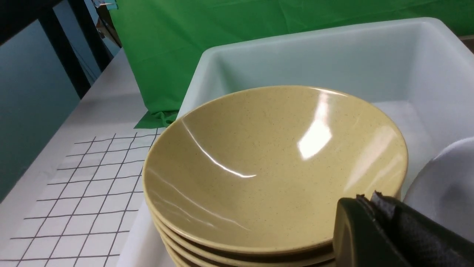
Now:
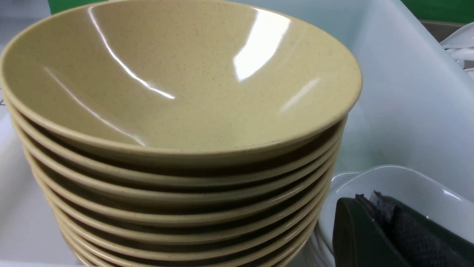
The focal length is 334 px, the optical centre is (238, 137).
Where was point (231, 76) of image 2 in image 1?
[298, 146]
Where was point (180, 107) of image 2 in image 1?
[261, 178]
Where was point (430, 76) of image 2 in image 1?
out of view
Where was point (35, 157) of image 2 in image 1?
[173, 250]
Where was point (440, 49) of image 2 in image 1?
out of view
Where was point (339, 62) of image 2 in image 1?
[389, 135]
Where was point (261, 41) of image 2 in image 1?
[319, 114]
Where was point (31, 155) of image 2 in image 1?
[170, 248]
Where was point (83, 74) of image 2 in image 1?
[187, 170]
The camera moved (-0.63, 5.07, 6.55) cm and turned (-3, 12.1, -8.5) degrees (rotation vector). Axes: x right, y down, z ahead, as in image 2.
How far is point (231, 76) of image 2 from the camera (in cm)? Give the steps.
Same point in image 1: (298, 146)
Lens distortion: small
With the camera's turn undone = (298, 146) rotated by (3, -12.1, 8.5) degrees = (226, 132)
Shift in y = 132 - 76 = 56 px
Pixels from centre = 132 - 137 = -5 px
Depth = (focal length * move down - pixels from centre * move ahead) / shift = (334 * 5.07 - (-5) * 6.55) / 56 = (1693.38 - (-32.75)) / 56 = 1726.13 / 56 = 30.8 cm
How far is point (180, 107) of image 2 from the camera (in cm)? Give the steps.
Same point in image 1: (261, 178)
Lens distortion: small
With the camera's turn undone = (261, 178) rotated by (3, -12.1, 8.5) degrees = (185, 158)
Shift in y = 158 - 107 = 51 px
Pixels from centre = 158 - 137 = 21 px
Depth = (focal length * move down - pixels from centre * move ahead) / shift = (334 * 5.07 - 21 * 6.55) / 51 = (1693.38 - 137.55) / 51 = 1555.83 / 51 = 30.5 cm
